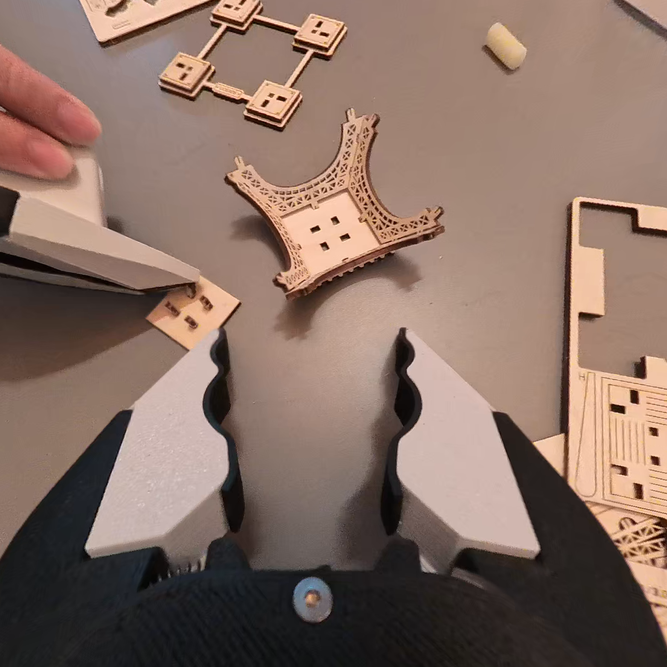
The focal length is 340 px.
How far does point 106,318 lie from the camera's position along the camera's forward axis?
0.159 meters

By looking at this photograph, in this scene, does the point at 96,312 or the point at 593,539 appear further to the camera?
the point at 96,312

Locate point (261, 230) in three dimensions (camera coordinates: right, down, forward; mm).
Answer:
(-38, -51, 177)

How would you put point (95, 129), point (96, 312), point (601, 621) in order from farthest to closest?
point (96, 312)
point (95, 129)
point (601, 621)

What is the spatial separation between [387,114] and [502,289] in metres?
0.118

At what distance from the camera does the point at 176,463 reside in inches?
2.77

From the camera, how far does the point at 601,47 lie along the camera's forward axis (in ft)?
0.714

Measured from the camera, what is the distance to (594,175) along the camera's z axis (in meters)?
0.187

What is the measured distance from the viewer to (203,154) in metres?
0.194

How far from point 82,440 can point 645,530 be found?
8.82 inches

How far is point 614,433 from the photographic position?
137mm

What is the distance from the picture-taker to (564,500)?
6.8cm

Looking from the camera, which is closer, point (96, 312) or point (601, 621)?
point (601, 621)

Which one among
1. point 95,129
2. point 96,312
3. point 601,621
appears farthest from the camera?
point 96,312

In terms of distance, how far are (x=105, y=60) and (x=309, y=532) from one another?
0.295 metres

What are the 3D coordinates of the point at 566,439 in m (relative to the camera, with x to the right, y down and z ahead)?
(0.090, 0.042, 0.138)

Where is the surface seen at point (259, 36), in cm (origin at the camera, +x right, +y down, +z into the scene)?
(-4.7, -18.2, 22.6)

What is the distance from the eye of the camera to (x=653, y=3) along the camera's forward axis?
0.219 metres

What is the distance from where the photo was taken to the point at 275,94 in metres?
0.201

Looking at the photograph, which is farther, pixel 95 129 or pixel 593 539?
pixel 95 129

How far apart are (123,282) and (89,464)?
3.41 inches

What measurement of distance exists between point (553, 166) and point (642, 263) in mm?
63

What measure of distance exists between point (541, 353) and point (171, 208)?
0.631 ft
